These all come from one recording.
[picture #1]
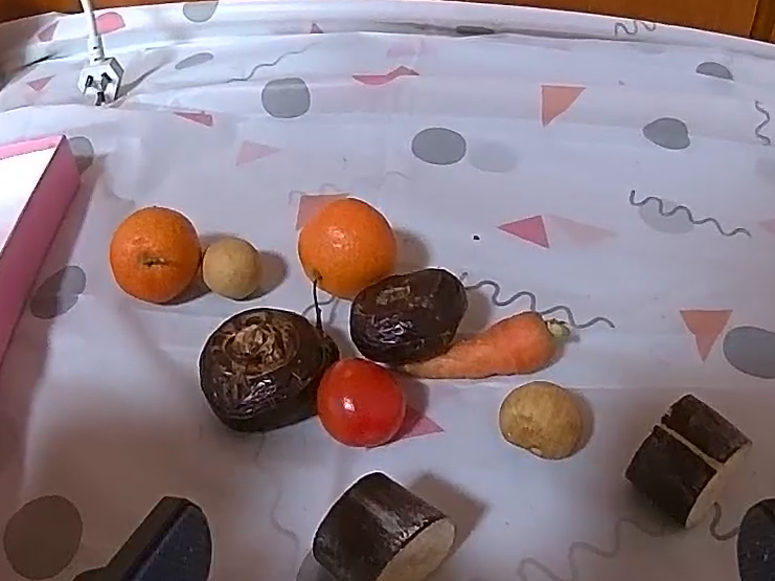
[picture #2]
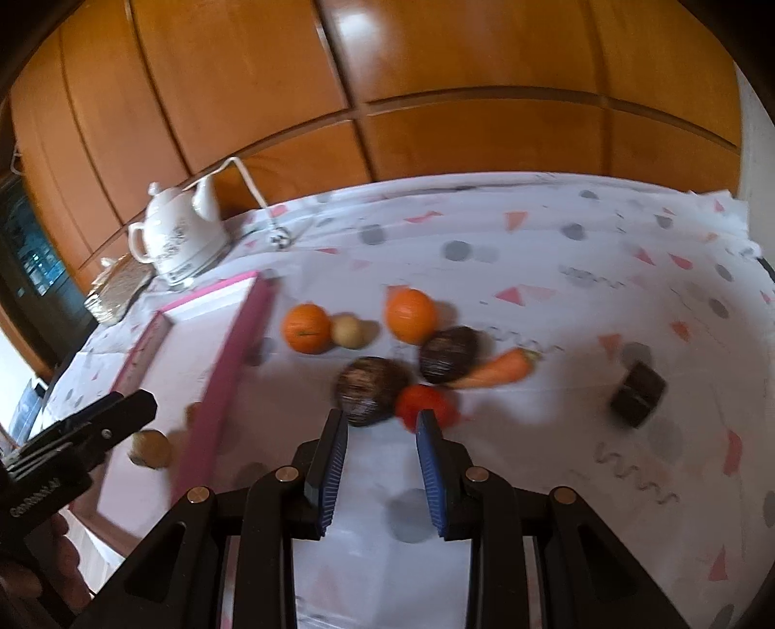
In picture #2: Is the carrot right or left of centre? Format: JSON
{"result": "right"}
